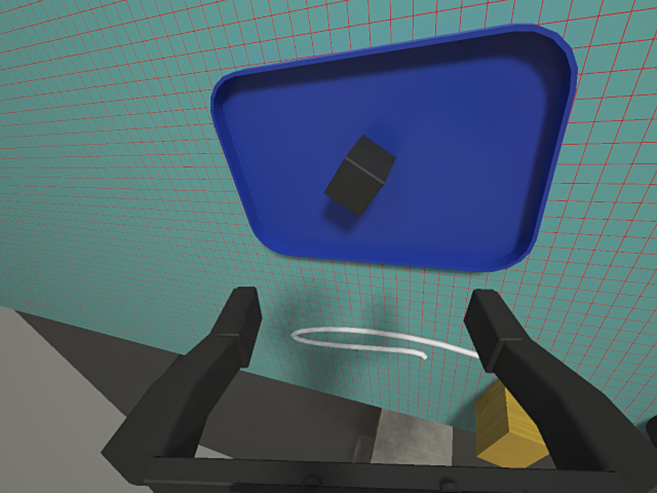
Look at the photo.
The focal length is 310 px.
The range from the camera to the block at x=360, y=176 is 21.8 centimetres.
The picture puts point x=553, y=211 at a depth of 24.1 centimetres.
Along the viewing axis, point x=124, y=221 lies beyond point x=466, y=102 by 22.5 centimetres.
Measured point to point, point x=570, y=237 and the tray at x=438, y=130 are 13.7 centimetres apart.
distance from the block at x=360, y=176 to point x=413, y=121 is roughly 6.2 centimetres
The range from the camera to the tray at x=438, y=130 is 23.1 centimetres.
